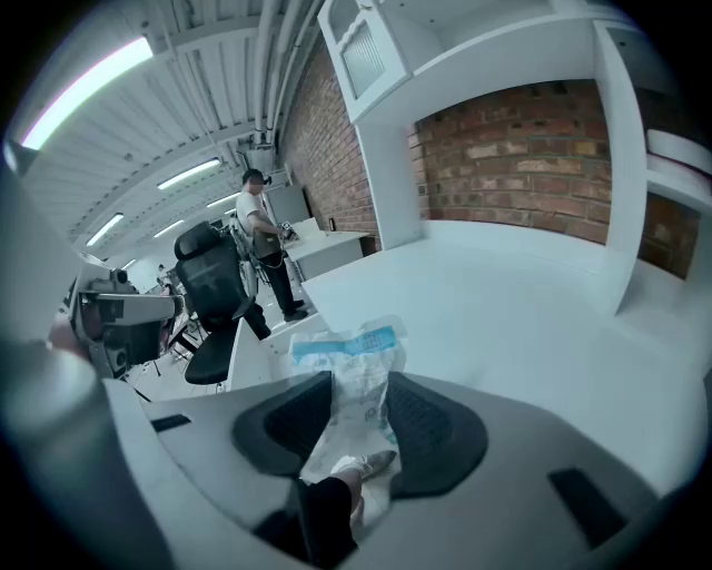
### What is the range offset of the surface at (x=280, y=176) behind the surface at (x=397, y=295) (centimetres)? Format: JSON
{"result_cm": 236.0}

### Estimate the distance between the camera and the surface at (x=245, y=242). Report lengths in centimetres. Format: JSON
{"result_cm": 137.4}

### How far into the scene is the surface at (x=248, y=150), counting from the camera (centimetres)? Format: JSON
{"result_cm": 252.7}

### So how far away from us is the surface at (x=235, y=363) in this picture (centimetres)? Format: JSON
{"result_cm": 32.2}

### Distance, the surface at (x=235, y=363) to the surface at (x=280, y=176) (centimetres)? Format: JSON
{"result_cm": 358.2}

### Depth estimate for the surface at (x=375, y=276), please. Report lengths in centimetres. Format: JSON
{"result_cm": 48.3}

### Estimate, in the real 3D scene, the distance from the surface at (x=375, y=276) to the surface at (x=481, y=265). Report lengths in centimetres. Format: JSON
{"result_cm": 29.8}

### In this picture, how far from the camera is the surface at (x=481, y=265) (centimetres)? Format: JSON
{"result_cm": 39.5}

